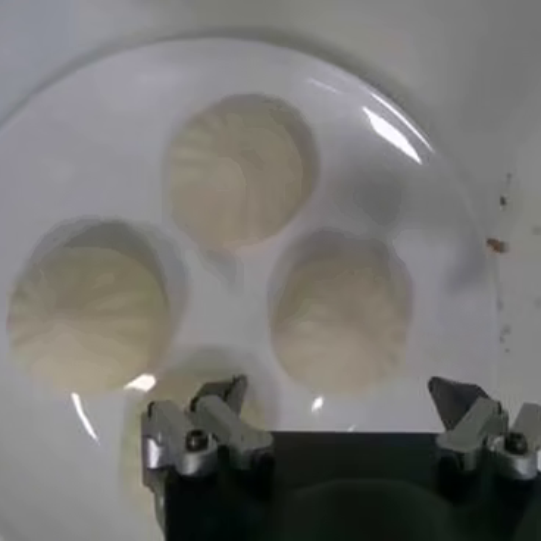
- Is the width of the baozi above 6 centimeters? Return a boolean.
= true
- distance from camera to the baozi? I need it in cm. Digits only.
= 29.3
